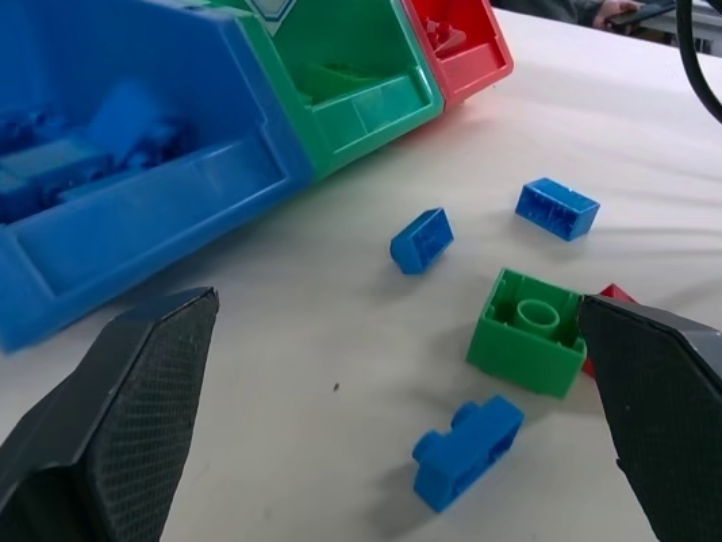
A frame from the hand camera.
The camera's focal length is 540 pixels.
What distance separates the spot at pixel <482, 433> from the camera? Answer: Its depth is about 140 mm.
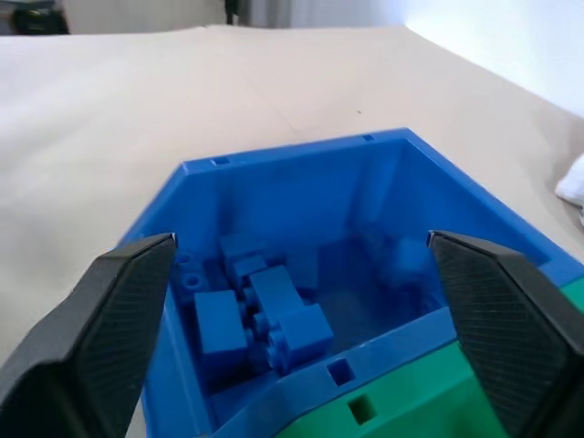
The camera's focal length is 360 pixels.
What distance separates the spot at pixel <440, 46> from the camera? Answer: Its depth is about 700 mm.
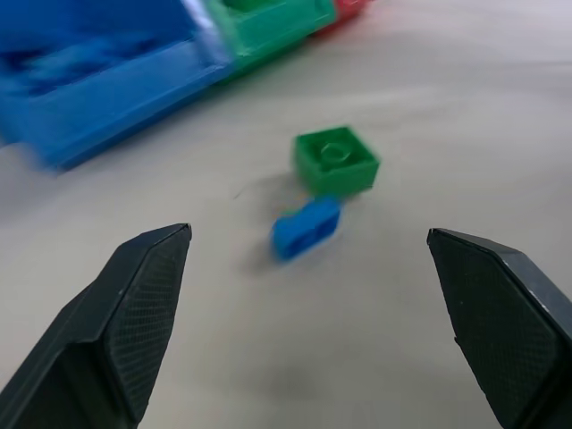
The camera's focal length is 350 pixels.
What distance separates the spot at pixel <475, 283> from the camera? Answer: Its depth is about 78 mm.
